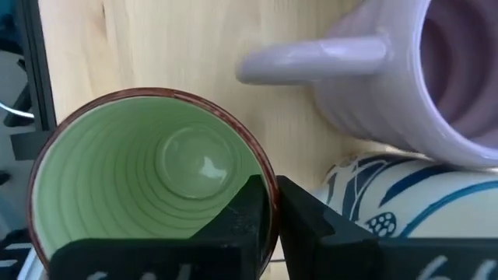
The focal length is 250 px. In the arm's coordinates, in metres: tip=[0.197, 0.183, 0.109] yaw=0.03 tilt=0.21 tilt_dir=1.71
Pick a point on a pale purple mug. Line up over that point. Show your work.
Pale purple mug: at (400, 71)
Spot straight below the gripper: (263, 150)
Error right in the picture ~ 0.036 m
Error up in the picture ~ 0.045 m
Picture right, in the arm's axes = (cos(yaw), sin(yaw)) = (cos(0.03), sin(0.03)) = (1.000, 0.030)
Picture up, in the arm's axes = (-sin(yaw), cos(yaw)) = (-0.030, 1.000)
Move = error right * picture right + error up * picture up = 0.036 * (1.000, 0.030) + 0.045 * (-0.030, 1.000) = (0.035, 0.046) m
Goal = tip + move = (0.197, 0.183) + (0.035, 0.046) = (0.232, 0.229) m
Length of the move = sqrt(0.035**2 + 0.046**2) = 0.058 m
Already lined up (within 0.02 m)? 0.058 >= 0.02, so no
